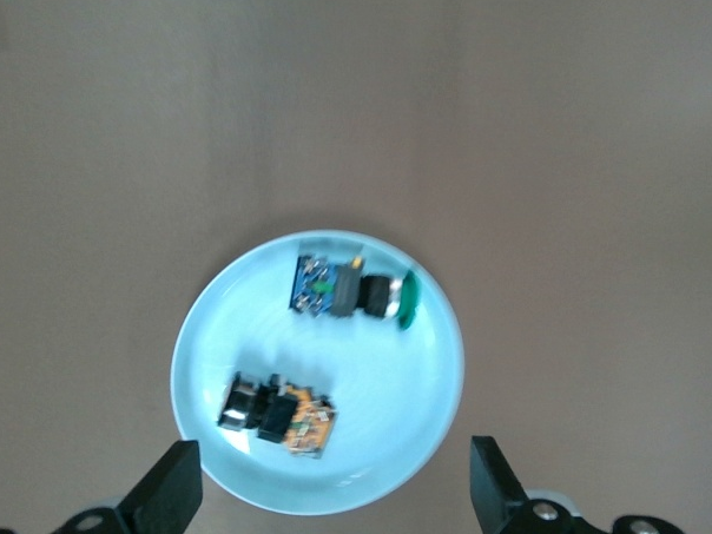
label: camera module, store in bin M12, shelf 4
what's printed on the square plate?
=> the plate is actually round, and it's plain with nothing printed on it.
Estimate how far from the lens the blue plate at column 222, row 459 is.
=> ~0.292 meters
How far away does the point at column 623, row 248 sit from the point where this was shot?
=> ~0.341 meters
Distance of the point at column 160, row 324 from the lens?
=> ~0.286 meters
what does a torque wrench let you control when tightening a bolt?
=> how much turning force is applied
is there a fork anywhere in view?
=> no, there isn't
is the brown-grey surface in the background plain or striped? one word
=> plain
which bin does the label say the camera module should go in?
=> the label says it should go in bin M12.
